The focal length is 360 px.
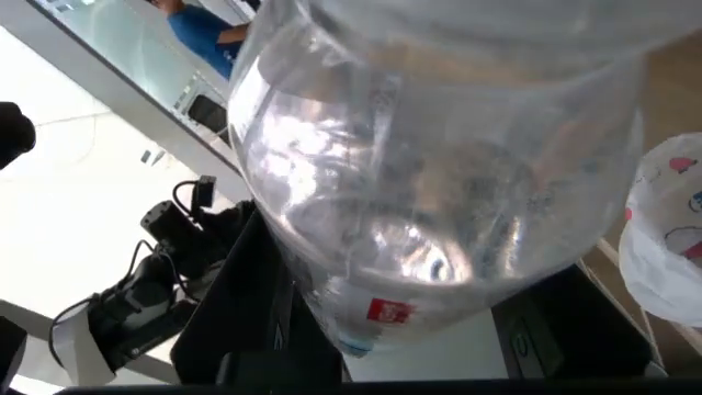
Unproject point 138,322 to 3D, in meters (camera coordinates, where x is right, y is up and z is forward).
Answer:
(-0.312, -0.187, 0.523)

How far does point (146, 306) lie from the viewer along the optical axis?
0.522 metres

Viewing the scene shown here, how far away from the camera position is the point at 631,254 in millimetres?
454

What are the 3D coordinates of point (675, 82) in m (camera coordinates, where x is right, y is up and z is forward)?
(0.604, 0.210, 0.656)

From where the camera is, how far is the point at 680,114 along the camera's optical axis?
609mm

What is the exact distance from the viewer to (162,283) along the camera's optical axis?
0.523 m

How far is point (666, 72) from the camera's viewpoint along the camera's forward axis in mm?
681

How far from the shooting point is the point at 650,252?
43.9cm

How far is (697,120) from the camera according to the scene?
59.0 cm

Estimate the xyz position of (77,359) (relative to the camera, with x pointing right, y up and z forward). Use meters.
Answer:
(-0.377, -0.227, 0.489)

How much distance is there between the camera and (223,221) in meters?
0.558

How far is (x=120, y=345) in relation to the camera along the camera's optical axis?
1.691 feet
